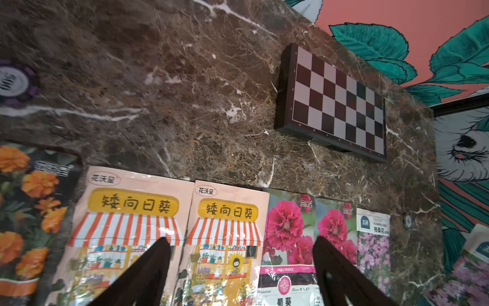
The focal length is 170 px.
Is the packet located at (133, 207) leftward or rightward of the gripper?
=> Left for the packet located at (133, 207).
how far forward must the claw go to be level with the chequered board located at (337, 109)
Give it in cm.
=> Around 25.4 centimeters forward.
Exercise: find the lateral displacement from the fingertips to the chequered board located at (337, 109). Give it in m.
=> Roughly 0.181 meters right.
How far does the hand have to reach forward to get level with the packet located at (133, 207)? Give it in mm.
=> 81 millimeters ahead.
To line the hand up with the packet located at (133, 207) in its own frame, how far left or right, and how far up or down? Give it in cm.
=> It's 12.0 centimeters left and 5.4 centimeters down.
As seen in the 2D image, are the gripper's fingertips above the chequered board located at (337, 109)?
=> No.
